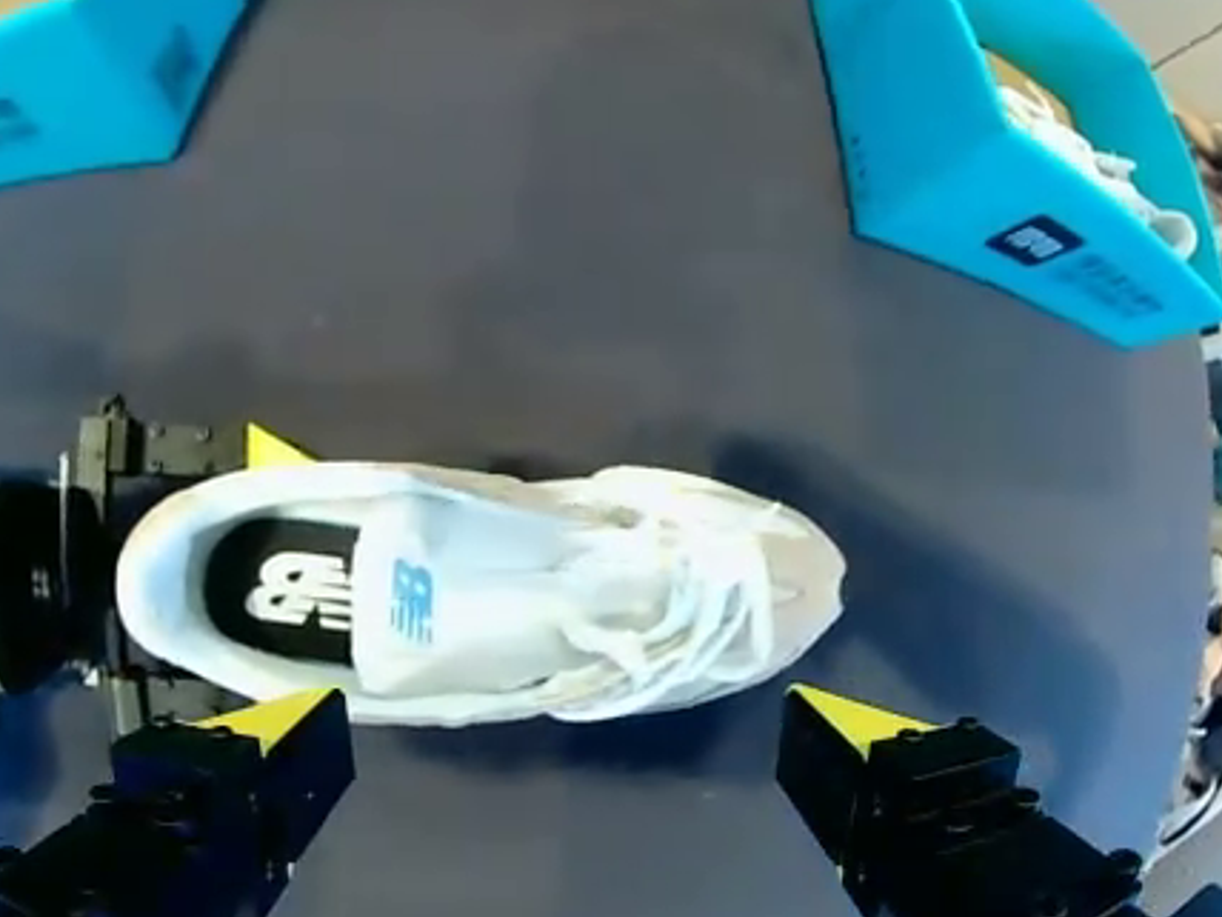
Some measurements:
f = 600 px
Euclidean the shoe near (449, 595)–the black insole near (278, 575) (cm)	8.8
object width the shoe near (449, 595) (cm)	7.7
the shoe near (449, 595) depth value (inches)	7.0
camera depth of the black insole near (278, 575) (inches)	8.6
